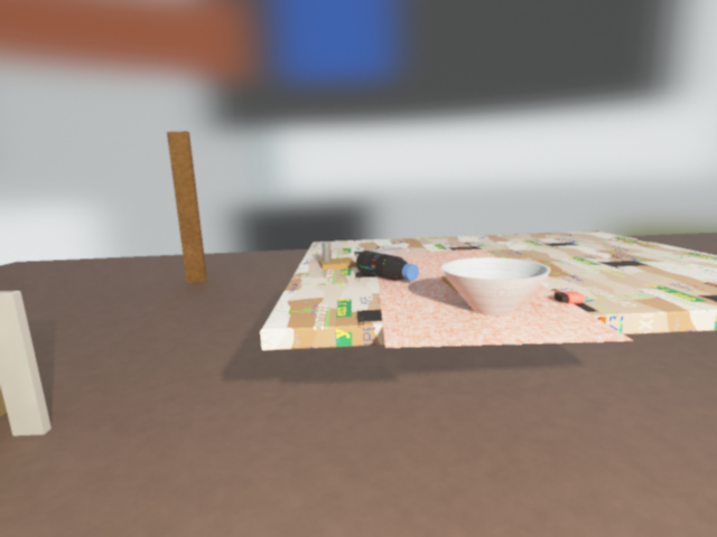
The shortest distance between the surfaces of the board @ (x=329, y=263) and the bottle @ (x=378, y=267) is 6.0 cm.
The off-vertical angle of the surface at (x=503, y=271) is 35 degrees.
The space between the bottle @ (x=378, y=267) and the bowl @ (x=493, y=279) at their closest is 11.2 cm.
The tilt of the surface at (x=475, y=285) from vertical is 33 degrees.
